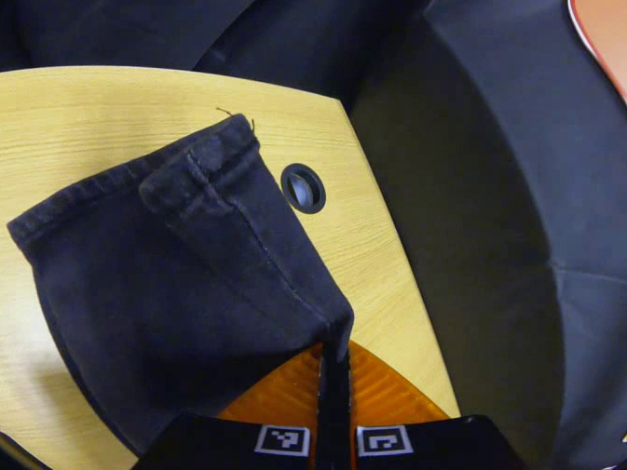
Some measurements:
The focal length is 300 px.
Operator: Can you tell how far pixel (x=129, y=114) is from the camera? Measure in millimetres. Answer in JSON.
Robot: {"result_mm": 169}
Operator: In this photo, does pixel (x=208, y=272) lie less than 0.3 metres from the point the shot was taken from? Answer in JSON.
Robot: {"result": true}
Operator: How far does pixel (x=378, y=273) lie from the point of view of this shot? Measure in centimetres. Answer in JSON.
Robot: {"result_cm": 31.6}
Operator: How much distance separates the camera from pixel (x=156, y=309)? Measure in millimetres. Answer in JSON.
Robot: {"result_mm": 138}
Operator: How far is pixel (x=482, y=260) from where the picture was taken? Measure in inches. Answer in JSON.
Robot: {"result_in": 10.7}
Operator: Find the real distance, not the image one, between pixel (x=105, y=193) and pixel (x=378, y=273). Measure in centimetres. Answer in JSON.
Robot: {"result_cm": 27.0}
